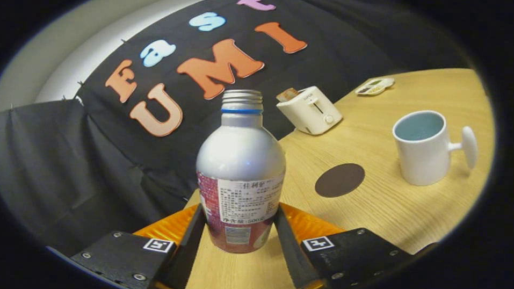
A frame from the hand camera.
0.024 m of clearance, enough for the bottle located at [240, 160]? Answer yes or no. No.
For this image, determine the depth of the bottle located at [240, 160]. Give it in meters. 0.097 m.
